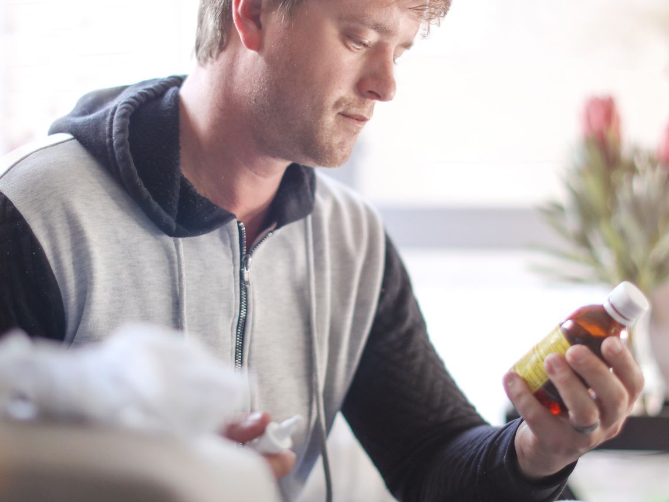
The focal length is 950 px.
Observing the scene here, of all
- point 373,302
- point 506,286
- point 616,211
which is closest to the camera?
point 373,302

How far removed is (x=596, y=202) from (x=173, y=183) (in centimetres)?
92

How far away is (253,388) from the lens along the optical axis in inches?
47.5

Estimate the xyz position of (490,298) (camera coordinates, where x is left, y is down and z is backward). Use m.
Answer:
(-0.34, 0.10, -2.09)

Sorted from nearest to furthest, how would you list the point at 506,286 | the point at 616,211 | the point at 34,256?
the point at 34,256, the point at 616,211, the point at 506,286

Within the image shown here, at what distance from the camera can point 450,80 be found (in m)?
2.06

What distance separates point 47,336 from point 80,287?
0.06 m

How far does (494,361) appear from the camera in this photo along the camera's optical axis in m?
2.10

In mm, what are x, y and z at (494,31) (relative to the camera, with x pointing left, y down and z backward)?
(-347, -476, -2048)

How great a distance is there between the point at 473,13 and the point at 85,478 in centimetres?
170

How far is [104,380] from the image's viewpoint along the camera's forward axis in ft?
1.90

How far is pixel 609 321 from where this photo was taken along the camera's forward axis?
0.92 meters

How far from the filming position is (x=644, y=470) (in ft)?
6.79

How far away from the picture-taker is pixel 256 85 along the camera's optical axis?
120 centimetres

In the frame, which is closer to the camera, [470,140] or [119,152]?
[119,152]

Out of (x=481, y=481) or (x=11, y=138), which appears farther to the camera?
(x=11, y=138)

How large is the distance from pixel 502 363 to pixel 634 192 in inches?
20.9

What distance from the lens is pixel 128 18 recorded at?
1971mm

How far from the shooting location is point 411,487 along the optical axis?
3.99ft

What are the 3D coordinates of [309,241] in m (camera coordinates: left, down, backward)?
(0.03, -0.01, -1.29)

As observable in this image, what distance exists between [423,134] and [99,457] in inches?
63.3

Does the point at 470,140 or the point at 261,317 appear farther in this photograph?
the point at 470,140

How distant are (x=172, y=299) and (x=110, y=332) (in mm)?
89
